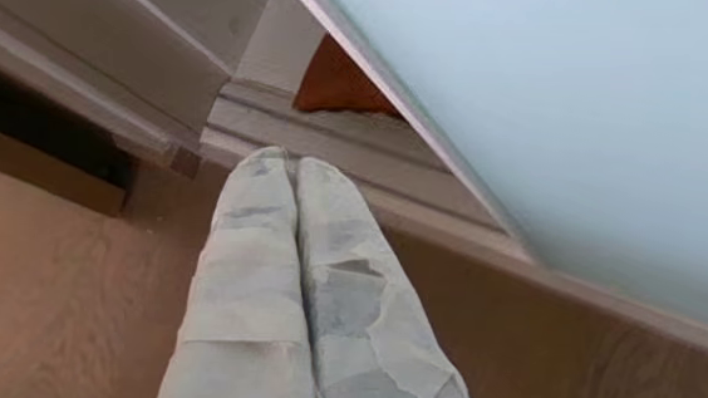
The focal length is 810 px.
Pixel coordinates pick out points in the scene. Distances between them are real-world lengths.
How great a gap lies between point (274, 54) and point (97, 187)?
0.979 ft

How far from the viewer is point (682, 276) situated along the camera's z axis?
629mm

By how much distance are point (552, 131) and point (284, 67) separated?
584 millimetres

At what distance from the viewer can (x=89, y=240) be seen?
1.113m

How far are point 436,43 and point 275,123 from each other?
0.608 m

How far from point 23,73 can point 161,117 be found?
0.178 meters

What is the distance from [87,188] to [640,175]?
2.529ft

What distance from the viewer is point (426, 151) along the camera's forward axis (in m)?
0.898

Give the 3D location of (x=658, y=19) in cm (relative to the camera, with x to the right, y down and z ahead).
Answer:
(9.9, -6.0, 29.3)

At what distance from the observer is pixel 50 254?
1.129m

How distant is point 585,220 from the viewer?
1.942ft

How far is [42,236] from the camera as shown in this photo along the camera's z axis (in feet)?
3.752

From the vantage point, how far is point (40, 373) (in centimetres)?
107.9

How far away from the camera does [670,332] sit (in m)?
0.827

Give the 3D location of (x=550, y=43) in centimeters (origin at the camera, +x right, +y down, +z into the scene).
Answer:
(7.6, -6.1, 34.1)

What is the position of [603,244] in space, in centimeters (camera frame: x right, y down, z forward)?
(17.9, 3.4, 63.5)

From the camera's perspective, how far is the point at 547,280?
866 mm
